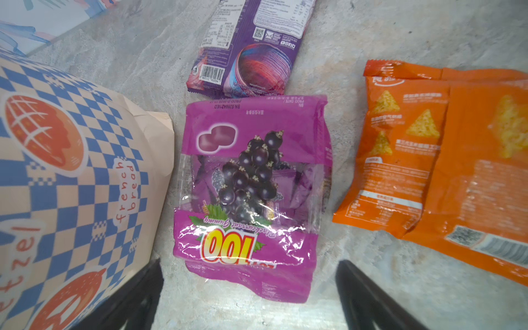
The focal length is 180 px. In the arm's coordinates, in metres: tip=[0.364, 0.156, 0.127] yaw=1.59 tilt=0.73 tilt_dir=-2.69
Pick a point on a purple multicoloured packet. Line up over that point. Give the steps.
Purple multicoloured packet: pixel (253, 142)
Going straight down, the gripper lands at: (274, 244)
Error right in the image ≈ -0.012 m
Error up in the image ≈ 0.080 m
Image right, in the arm's axes = (cos(yaw), sin(yaw)) = (cos(1.59), sin(1.59)) = (-0.019, 1.000)
Image up, in the arm's axes = (-sin(yaw), cos(yaw)) = (-1.000, -0.019)
Move = error right × image right + error up × image up = -0.012 × (-0.019, 1.000) + 0.080 × (-1.000, -0.019) = (-0.080, -0.014) m
New position = tip + move = (0.364, 0.156) + (-0.080, -0.014) = (0.284, 0.142) m
Length of the move = √((-0.080)² + (-0.014)²) = 0.081 m
Already lined up (within 0.02 m)? 0.081 ≥ 0.02, so no
